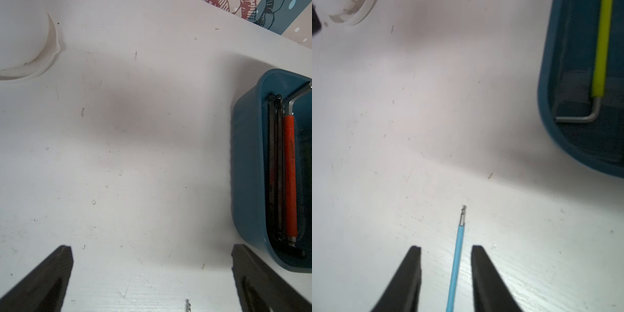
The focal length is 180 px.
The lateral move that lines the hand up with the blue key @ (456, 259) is 14 mm right.
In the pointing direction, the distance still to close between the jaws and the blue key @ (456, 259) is 60 mm.
